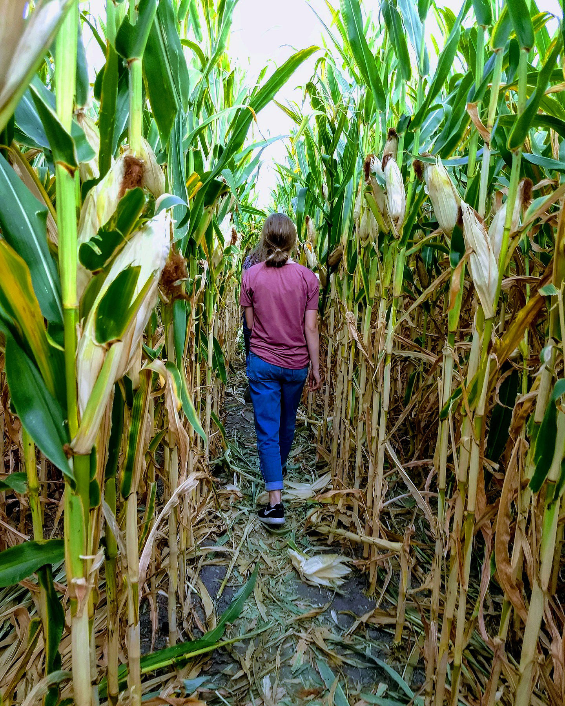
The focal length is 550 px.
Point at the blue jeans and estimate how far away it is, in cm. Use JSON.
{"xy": [274, 413], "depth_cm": 264.5}
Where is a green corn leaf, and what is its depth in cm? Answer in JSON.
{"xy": [191, 645], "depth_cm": 158.4}
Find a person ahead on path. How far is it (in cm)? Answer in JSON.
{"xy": [278, 349], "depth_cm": 262.0}
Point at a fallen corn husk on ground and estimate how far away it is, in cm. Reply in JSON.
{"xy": [300, 490], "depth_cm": 281.3}
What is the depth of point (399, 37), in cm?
162.5
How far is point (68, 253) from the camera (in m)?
0.962
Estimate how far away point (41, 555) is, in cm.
105.7
